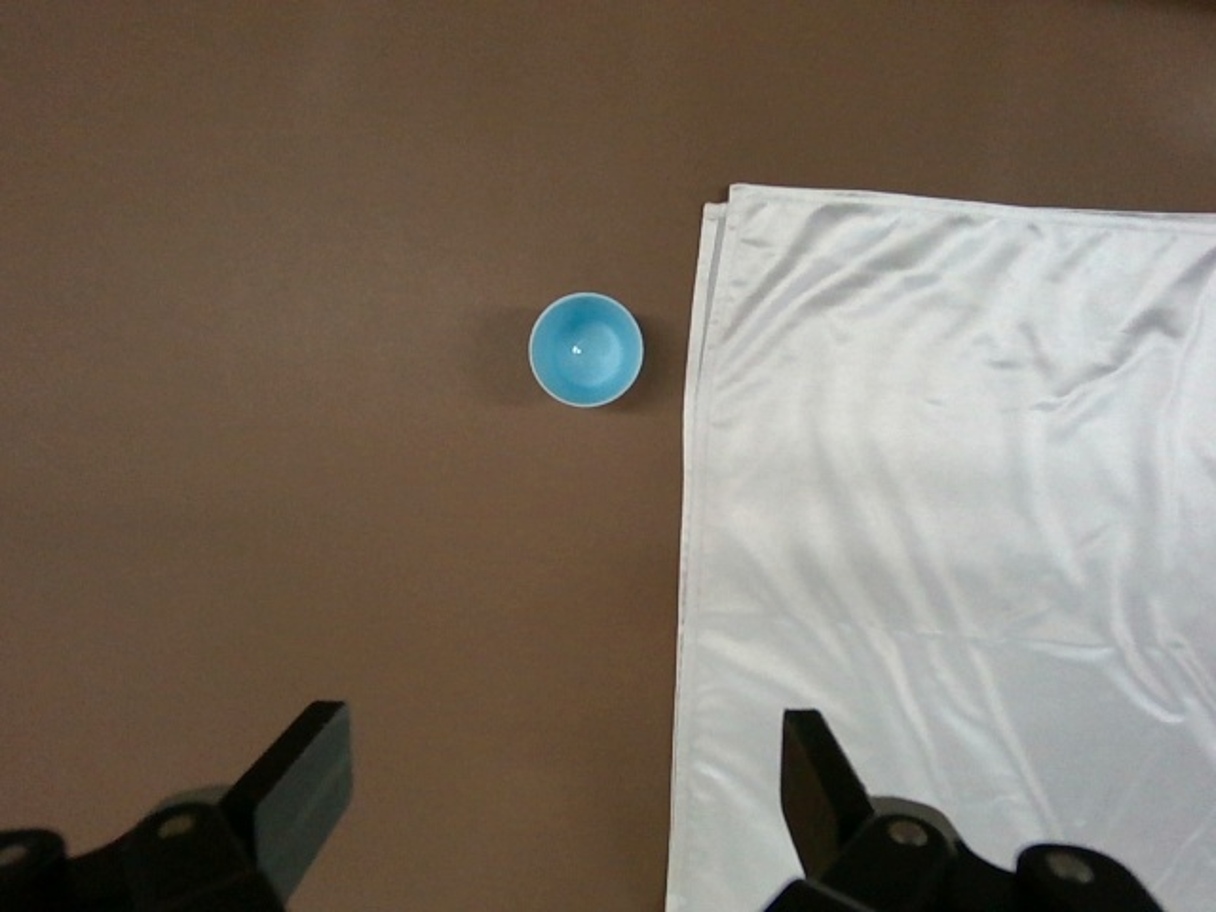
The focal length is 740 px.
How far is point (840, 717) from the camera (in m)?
0.614
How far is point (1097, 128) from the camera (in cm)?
56.4
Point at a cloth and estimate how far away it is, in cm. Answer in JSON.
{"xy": [950, 534], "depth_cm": 59.7}
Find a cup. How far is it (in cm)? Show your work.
Pixel: (586, 350)
Endpoints: (529, 350), (643, 350)
Span in the image = 643 - 529 = 114 px
Real span: about 8.5 cm
Distance = focal length * real span / span in the image = 740 * 8.5 / 114 = 55.2 cm
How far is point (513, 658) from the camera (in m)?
0.606
